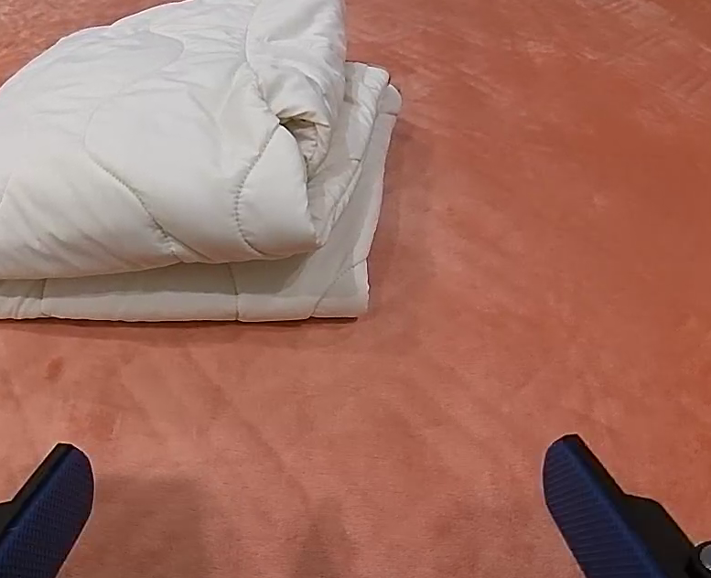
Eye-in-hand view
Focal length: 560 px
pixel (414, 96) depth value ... 0.467 m
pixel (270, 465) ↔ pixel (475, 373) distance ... 0.108 m
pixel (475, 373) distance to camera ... 0.271 m
